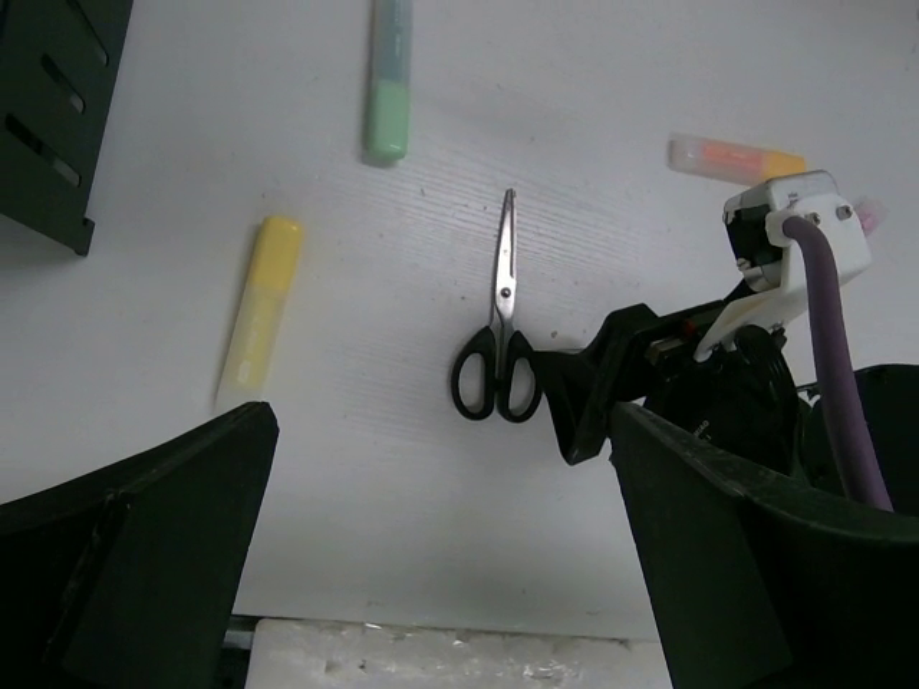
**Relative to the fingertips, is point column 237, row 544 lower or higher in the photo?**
lower

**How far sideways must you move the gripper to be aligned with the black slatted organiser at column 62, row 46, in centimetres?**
16 cm left

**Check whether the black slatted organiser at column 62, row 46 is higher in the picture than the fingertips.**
yes

